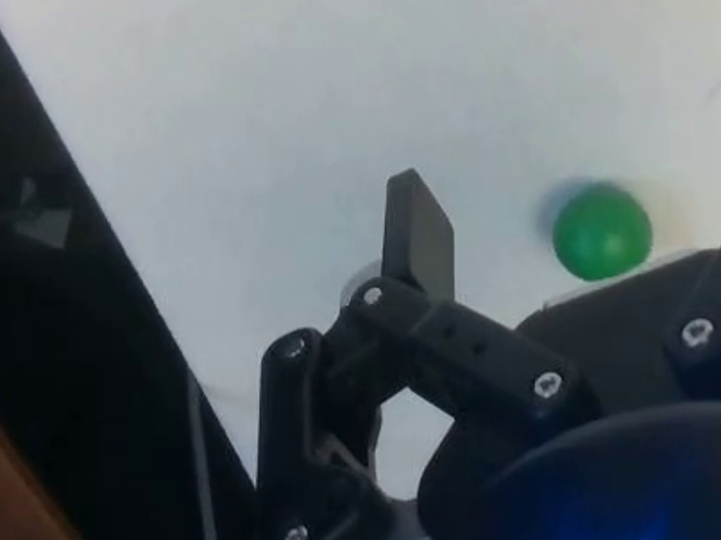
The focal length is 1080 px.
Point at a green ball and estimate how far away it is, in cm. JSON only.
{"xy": [602, 231], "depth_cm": 46.5}
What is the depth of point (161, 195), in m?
0.54
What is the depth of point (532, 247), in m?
0.52
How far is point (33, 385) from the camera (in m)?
1.48
